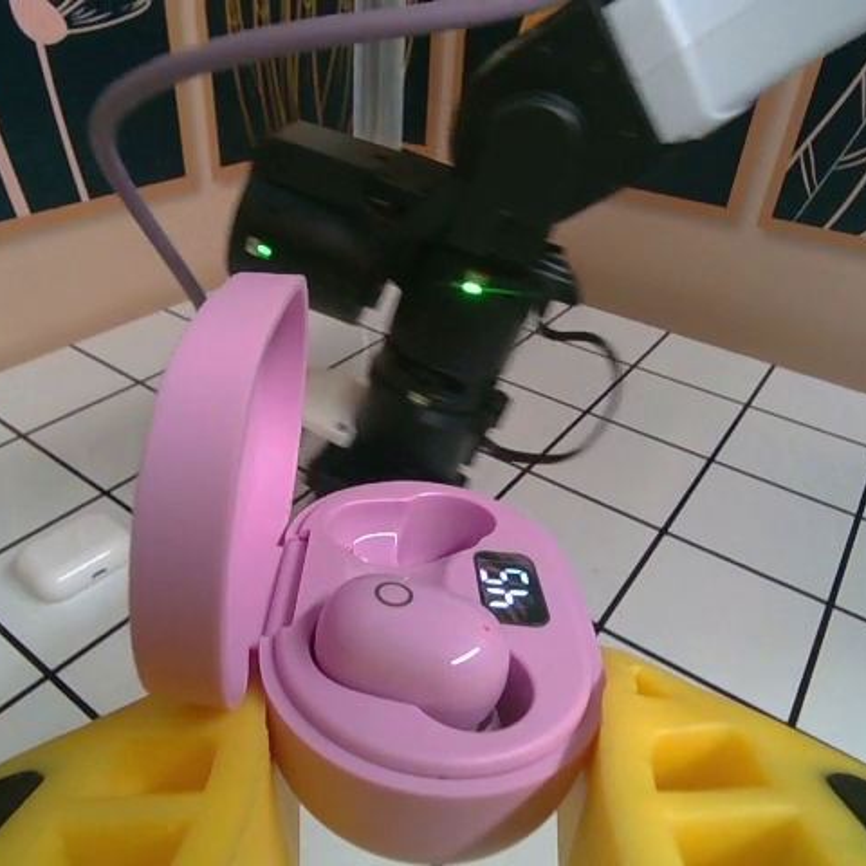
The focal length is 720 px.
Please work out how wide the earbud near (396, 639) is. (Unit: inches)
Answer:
0.5 in
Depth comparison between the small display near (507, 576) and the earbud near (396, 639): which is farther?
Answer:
the small display
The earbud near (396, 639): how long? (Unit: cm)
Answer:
2.1 cm
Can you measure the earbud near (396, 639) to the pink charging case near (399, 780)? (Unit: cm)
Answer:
1.3 cm
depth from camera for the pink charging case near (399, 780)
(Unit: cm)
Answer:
6.7 cm
